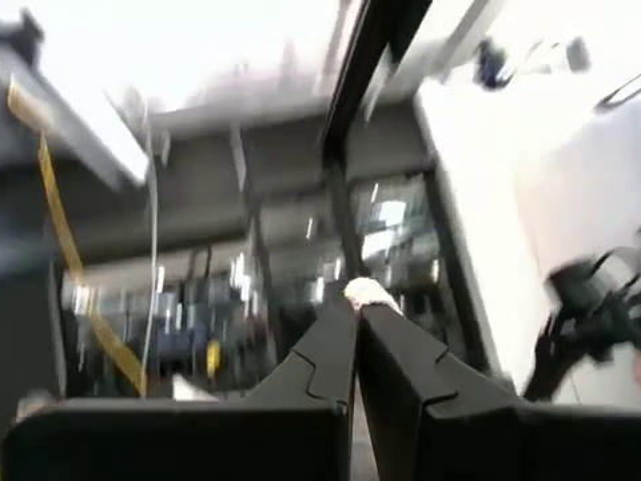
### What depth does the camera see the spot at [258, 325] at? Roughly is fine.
The depth is 341 centimetres.

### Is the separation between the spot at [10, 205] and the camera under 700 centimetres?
Yes

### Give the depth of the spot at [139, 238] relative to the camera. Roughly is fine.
Estimated at 329 centimetres.

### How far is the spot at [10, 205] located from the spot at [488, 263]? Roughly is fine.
About 356 centimetres.

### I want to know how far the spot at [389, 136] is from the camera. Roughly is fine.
Its depth is about 375 centimetres.

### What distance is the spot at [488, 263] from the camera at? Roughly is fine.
Estimated at 321 centimetres.

